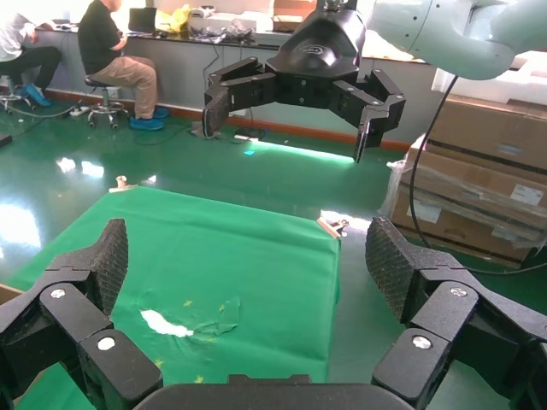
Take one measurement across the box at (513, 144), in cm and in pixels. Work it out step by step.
Physical size ≈ 29.4 cm
Endpoints: (505, 173), (524, 105)
Size in the image = √((524 - 505)² + (173 - 105)²) = 71 px
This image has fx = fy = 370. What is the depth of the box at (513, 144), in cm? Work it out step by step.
Depth = focal length × physical size / size in the image = 370 × 29.4 / 71 = 153.2 cm
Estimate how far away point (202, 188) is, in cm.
257.3
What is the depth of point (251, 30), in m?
2.988
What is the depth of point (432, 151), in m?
1.783
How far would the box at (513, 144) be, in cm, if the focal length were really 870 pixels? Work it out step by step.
Depth = focal length × physical size / size in the image = 870 × 29.4 / 71 = 360.3 cm
